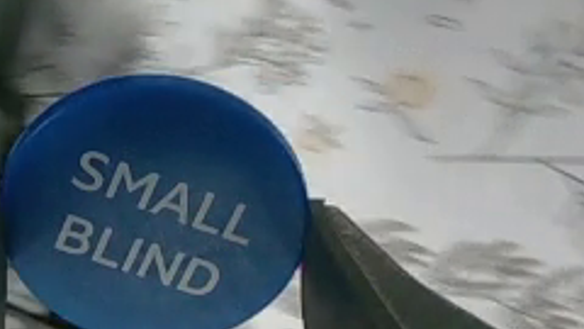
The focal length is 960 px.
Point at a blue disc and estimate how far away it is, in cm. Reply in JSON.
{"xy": [156, 205], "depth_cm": 14.3}
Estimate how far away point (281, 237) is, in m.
0.145
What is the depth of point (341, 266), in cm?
11.7
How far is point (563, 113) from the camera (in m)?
0.226
